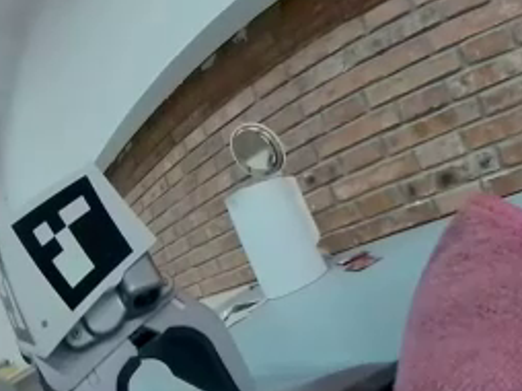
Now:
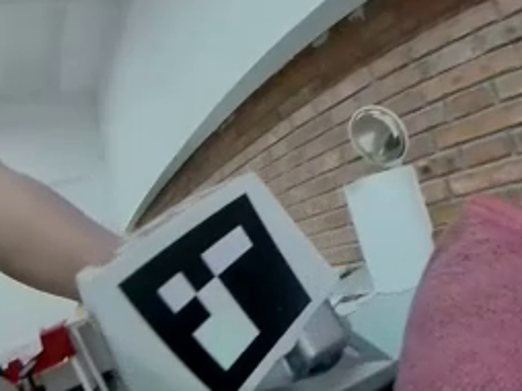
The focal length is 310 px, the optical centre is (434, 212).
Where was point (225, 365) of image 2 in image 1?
[71, 286]
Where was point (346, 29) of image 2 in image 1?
[231, 51]
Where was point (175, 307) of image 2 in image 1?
[41, 242]
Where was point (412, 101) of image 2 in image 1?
[292, 116]
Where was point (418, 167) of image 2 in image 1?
[302, 178]
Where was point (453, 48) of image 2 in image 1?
[326, 63]
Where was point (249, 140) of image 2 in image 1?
[147, 168]
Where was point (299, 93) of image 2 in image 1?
[189, 117]
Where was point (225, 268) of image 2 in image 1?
[72, 221]
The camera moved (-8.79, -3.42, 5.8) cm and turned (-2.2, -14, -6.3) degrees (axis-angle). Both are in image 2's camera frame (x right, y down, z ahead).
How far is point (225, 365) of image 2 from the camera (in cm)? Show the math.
Same point in image 1: (71, 286)
Lens distortion: too large to triangulate
Estimated depth ≈ 7.9 cm
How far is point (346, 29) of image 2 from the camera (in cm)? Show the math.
Same point in image 1: (231, 51)
Lens distortion: too large to triangulate
Estimated depth ≈ 76.9 cm
